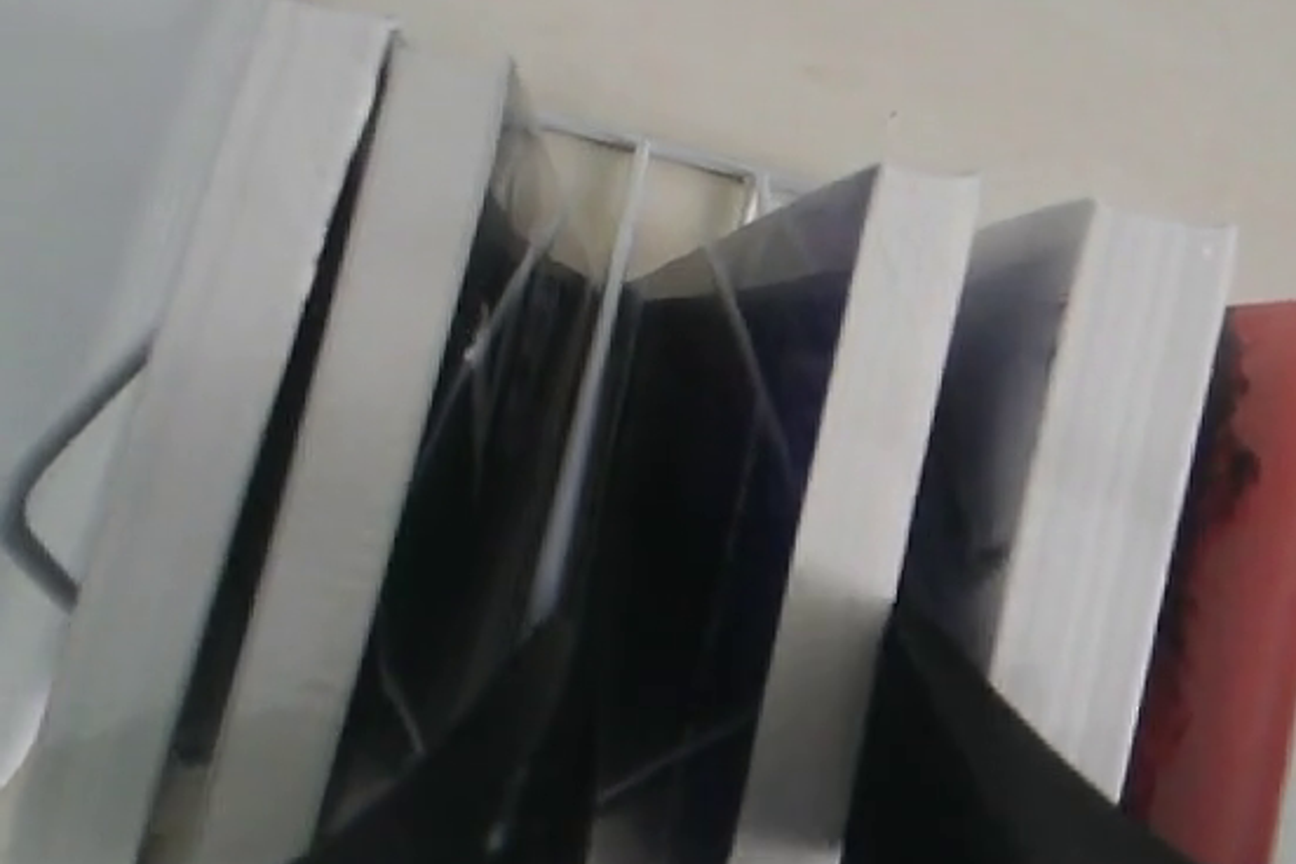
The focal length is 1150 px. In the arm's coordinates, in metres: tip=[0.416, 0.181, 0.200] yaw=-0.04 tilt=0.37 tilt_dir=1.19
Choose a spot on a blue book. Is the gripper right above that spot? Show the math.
Blue book: at (858, 480)
Spot straight below the gripper: (742, 703)
Gap right in the image ≈ 0.012 m
Gap up in the image ≈ 0.024 m
Image right, in the arm's axes = (cos(yaw), sin(yaw)) = (cos(-0.04), sin(-0.04)) = (0.999, -0.040)
Image up, in the arm's axes = (-sin(yaw), cos(yaw)) = (0.040, 0.999)
Move = gap right · image right + gap up · image up = 0.012 · (0.999, -0.040) + 0.024 · (0.040, 0.999) = (0.013, 0.023) m
Target = tip + move = (0.416, 0.181) + (0.013, 0.023) = (0.429, 0.204) m
Distance to move = √(0.013² + 0.023²) = 0.026 m
Lined up (within 0.02 m)? 0.026 ≥ 0.02, so no
